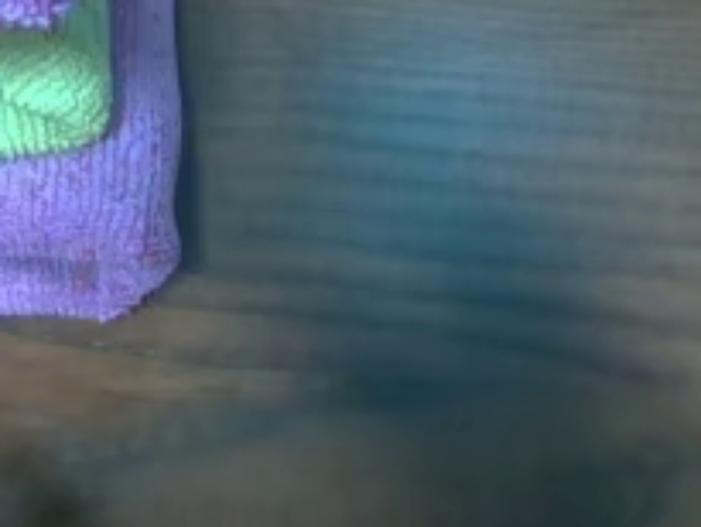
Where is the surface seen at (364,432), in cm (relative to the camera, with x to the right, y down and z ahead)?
(0.2, 2.8, 18.9)

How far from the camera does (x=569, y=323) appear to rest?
0.202 metres

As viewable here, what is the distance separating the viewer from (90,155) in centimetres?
17.1

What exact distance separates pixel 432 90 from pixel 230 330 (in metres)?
0.063

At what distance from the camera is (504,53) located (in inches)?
8.90

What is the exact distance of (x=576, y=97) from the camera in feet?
0.733

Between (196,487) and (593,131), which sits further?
(593,131)

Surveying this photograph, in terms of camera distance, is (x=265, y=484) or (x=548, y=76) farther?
(x=548, y=76)

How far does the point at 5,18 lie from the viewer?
0.414 feet

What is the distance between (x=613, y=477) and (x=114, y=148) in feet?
0.319

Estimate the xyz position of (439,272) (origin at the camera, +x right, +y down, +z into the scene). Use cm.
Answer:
(1.5, 0.2, 20.4)

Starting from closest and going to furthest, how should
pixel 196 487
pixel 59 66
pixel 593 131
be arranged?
pixel 59 66, pixel 196 487, pixel 593 131

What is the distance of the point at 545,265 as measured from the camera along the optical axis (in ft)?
0.677

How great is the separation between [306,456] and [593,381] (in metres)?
0.051

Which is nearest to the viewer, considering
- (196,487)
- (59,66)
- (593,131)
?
(59,66)

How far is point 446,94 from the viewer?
8.66 inches

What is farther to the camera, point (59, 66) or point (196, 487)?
point (196, 487)

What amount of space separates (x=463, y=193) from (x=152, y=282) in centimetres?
6.2

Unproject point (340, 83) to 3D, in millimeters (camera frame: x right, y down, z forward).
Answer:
(-3, -35, 219)

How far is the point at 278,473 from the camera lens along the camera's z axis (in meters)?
0.185

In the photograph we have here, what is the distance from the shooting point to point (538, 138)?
0.218 metres

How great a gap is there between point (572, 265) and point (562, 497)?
0.139 feet

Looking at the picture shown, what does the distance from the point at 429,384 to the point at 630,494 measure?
36mm
